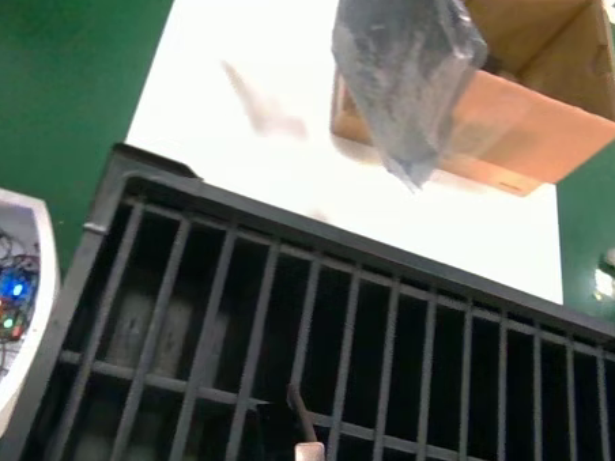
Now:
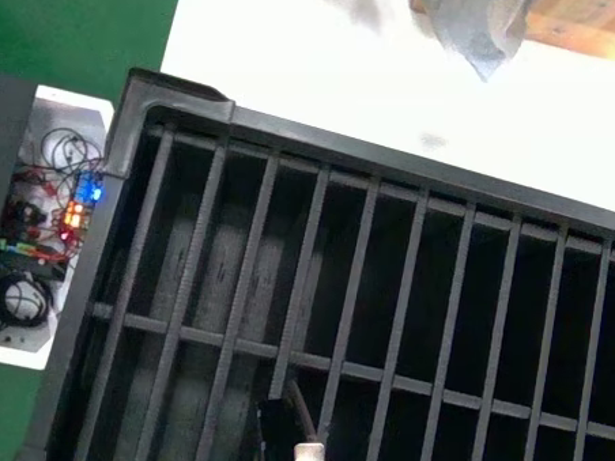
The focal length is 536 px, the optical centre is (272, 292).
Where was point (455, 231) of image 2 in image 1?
[384, 300]
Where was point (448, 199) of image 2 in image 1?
[377, 272]
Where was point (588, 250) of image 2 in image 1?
[489, 319]
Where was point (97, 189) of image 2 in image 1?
[18, 285]
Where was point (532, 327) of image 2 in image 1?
[452, 383]
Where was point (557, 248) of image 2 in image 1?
[465, 316]
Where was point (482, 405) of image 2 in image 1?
[418, 449]
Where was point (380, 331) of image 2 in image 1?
[324, 386]
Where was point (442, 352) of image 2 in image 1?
[381, 402]
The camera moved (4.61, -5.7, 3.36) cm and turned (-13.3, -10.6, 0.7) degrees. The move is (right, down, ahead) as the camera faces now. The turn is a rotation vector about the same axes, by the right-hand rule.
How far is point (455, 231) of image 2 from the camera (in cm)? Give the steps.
Match in image 1: (384, 300)
Lens distortion: small
With the camera's turn undone = (384, 300) rotated by (13.3, 10.6, -0.7) degrees = (497, 168)
Shift in y = 168 - 231 = -63 px
Pixels from centre = 168 - 292 = -124 px
Depth = (focal length * move down - pixels from centre * move ahead) / shift = (536 * (-5.7) - (-124) * 3.36) / (-63) = (-3055.2 - (-416.64)) / (-63) = -2638.56 / (-63) = 41.9 cm
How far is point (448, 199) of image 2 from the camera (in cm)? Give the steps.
Match in image 1: (377, 272)
Lens distortion: small
With the camera's turn undone = (377, 272) rotated by (13.3, 10.6, -0.7) degrees = (491, 137)
Shift in y = 137 - 199 = -62 px
Pixels from centre = 137 - 292 = -155 px
Depth = (focal length * move down - pixels from centre * move ahead) / shift = (536 * (-5.7) - (-155) * 3.36) / (-62) = (-3055.2 - (-520.8)) / (-62) = -2534.4 / (-62) = 40.9 cm
